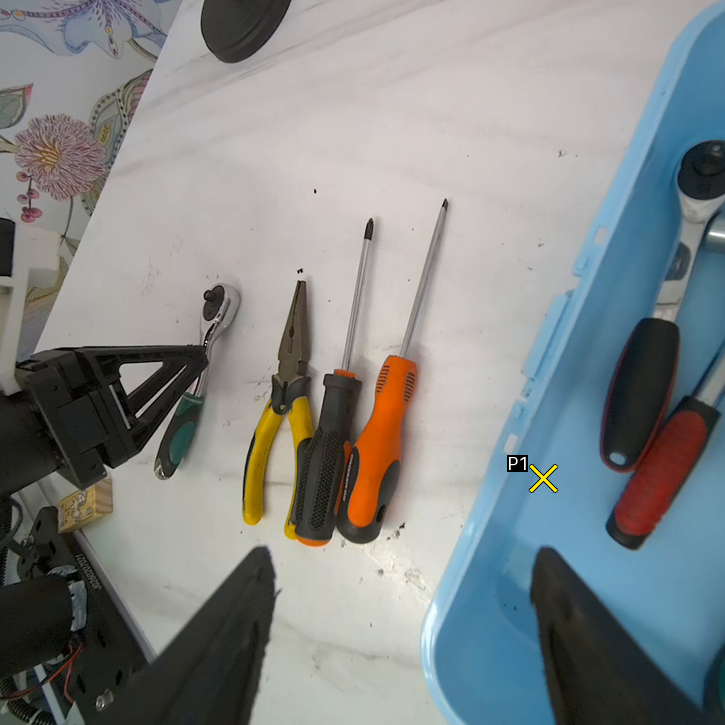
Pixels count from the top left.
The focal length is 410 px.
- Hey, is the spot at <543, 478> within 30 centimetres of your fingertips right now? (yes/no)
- Yes
